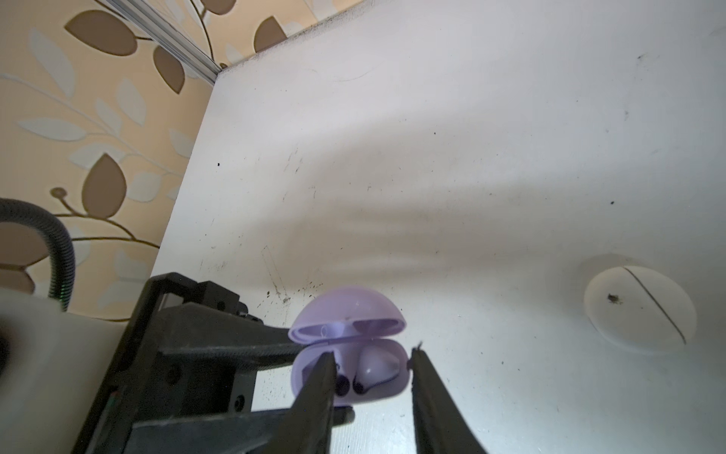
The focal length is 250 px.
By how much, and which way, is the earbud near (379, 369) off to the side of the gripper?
Maybe 0.4 cm right.
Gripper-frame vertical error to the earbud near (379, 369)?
0.5 cm down.
